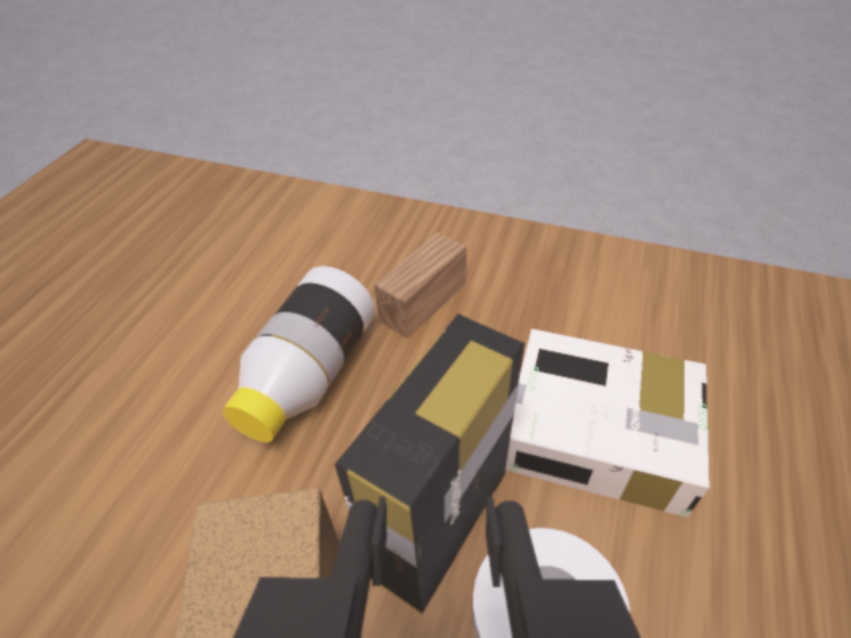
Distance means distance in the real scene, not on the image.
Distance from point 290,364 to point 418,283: 96 millimetres
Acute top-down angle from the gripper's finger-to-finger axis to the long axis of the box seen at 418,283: 52 deg
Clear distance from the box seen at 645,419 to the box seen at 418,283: 70 millimetres
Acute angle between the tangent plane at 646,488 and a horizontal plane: 90 deg
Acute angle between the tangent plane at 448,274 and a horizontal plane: 90 deg
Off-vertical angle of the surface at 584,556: 90 deg
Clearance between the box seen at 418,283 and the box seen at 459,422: 84 millimetres
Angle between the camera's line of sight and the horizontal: 48 deg
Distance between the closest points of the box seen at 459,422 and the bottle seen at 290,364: 74 millimetres
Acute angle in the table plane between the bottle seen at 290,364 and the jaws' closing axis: 68 deg
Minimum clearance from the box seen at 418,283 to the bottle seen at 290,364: 7 millimetres
